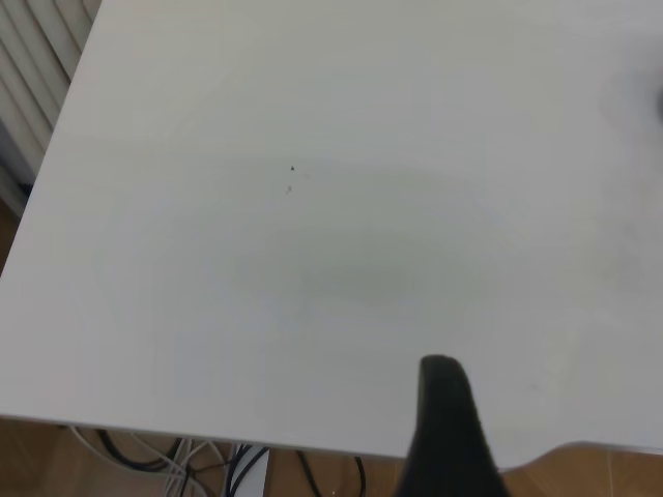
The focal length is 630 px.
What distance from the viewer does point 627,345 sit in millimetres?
475

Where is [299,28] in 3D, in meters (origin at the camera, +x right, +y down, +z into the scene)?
(-0.039, -0.228, 0.636)

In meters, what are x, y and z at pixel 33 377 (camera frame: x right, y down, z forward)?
(-0.224, 0.089, 0.471)

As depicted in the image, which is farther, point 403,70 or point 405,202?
point 403,70

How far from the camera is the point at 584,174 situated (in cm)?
55.1

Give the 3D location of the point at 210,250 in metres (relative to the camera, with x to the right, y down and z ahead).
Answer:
(-0.105, -0.005, 0.520)

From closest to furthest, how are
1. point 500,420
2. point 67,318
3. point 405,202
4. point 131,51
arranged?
point 500,420
point 67,318
point 405,202
point 131,51

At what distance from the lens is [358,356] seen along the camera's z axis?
1.555 ft

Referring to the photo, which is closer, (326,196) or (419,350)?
(419,350)

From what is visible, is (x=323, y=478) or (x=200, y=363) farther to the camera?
(x=323, y=478)

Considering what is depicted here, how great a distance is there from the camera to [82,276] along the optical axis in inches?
20.07

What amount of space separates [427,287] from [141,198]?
25.4 cm

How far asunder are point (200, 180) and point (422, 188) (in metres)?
0.192

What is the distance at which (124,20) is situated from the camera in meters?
0.645

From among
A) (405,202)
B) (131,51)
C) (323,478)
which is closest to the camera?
(405,202)

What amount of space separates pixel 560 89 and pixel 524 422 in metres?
0.320

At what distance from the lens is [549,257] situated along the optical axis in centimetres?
51.2

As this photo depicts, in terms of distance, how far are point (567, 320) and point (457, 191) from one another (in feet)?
0.460

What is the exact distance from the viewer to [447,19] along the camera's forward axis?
0.641 metres

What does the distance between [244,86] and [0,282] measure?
0.272 metres

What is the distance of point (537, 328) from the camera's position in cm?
48.3

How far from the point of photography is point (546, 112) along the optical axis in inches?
23.00

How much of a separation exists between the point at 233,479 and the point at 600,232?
861 millimetres
